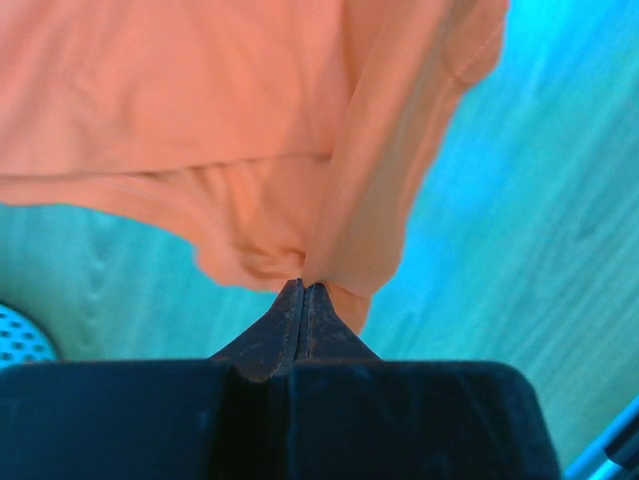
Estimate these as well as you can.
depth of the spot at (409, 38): 0.184 m
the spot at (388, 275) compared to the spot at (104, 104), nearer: the spot at (104, 104)
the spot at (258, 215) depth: 0.243 m
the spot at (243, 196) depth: 0.240 m
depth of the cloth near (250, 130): 0.219 m
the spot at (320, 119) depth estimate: 0.217 m
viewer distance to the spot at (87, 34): 0.204 m
